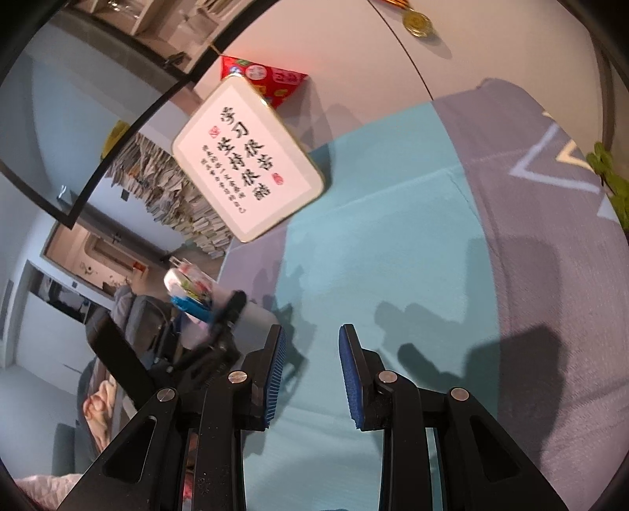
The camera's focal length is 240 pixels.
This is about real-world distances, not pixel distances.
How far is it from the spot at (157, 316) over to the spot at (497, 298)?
The real-world distance between the spot at (157, 316) and the spot at (497, 298) is approximately 160.9 cm.
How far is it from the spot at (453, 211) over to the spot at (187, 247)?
The real-world distance between the spot at (453, 211) and the spot at (187, 247) is approximately 285.6 cm.
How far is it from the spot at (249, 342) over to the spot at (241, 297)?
The real-world distance between the spot at (249, 342) and the spot at (241, 297) is approximately 4.7 cm.
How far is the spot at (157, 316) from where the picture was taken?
The z-distance from the camera to the spot at (157, 316) is 127.1 cm.
